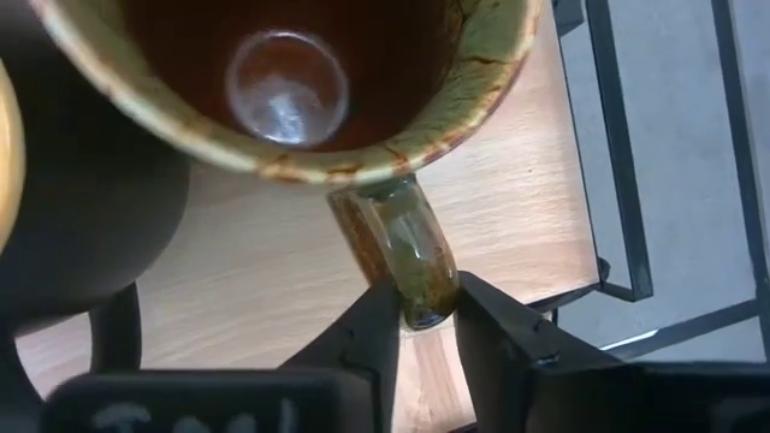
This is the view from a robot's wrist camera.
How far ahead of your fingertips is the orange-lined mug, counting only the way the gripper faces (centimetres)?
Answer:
about 7.9 cm
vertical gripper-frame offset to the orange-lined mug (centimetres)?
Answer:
up: 4.8 cm
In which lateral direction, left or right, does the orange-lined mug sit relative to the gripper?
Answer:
left
